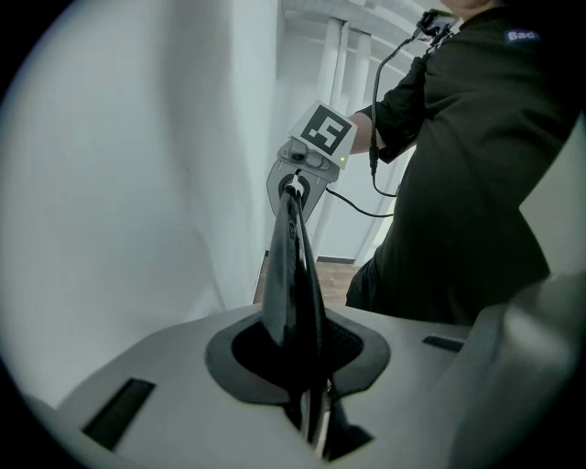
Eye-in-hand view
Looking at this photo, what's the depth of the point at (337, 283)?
4 feet
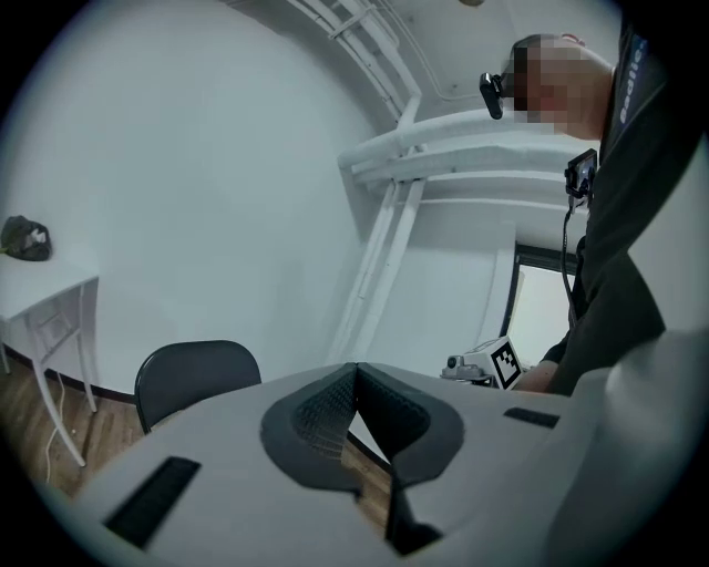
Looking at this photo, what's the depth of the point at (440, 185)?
4 feet
